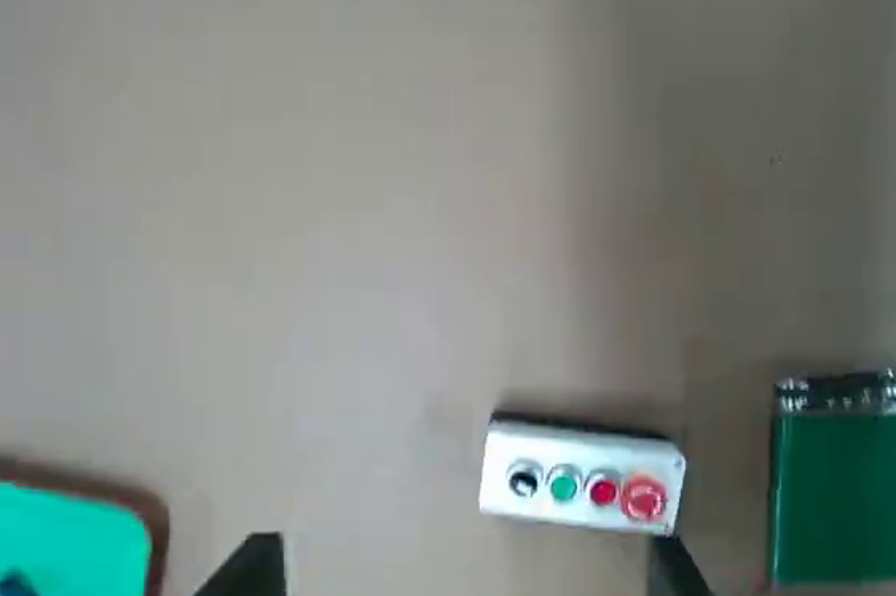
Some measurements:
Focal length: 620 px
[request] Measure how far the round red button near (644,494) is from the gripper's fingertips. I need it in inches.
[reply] 14.9 inches
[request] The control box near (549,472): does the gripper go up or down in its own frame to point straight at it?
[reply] down
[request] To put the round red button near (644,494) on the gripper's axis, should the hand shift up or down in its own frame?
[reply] down
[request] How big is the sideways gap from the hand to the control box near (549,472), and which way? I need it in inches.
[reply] right by 1.6 inches
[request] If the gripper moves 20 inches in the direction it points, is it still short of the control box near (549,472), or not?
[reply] nope
